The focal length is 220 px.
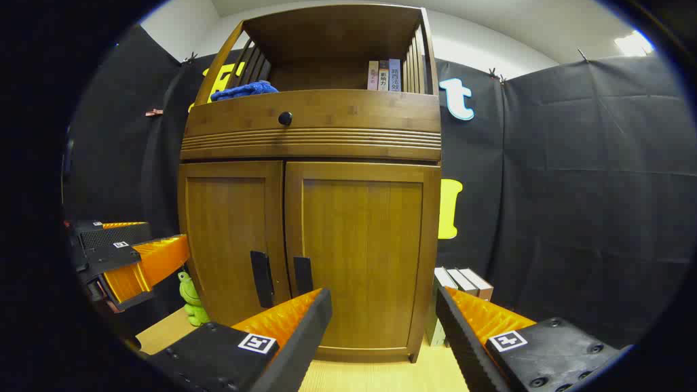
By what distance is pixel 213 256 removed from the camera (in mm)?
403

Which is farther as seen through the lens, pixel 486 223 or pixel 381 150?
pixel 486 223

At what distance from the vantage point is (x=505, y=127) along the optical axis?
923 millimetres

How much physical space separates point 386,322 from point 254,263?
299 millimetres

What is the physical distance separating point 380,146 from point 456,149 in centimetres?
74.3

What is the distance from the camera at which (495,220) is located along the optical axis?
0.940m

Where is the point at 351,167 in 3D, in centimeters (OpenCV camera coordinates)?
(0.4, -5.6, 37.2)

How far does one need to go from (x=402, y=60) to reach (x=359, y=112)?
54.4cm

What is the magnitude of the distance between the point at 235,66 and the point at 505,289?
1.579 meters

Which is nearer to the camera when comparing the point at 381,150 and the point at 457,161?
the point at 381,150

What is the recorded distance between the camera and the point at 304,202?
0.383 meters

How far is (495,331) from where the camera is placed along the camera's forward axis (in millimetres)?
65

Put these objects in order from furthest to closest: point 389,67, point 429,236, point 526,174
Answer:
point 526,174
point 389,67
point 429,236

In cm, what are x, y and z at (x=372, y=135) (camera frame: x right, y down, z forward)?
(4.0, -12.1, 37.0)

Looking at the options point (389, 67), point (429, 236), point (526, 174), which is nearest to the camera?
point (429, 236)

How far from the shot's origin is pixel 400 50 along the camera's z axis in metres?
0.614

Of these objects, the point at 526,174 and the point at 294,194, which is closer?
the point at 294,194

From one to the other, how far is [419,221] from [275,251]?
0.912 feet

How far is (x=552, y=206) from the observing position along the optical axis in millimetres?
630

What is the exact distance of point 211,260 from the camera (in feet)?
1.329

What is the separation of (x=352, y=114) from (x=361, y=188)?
156mm

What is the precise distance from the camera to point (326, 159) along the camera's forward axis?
383 millimetres

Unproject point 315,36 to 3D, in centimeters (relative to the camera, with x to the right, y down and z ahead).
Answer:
(-14.3, -62.2, 55.7)
